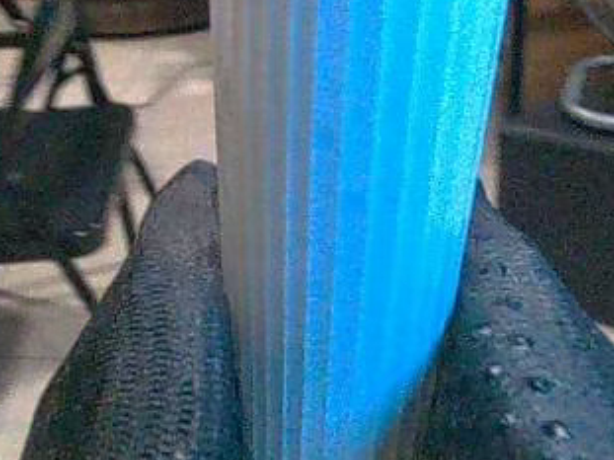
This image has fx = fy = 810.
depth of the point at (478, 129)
6.7 centimeters
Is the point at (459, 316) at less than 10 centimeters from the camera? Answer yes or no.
yes
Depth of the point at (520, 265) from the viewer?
7.5 centimeters
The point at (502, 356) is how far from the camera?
6.8 centimeters
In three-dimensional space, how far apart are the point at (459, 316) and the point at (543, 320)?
0.8 centimeters
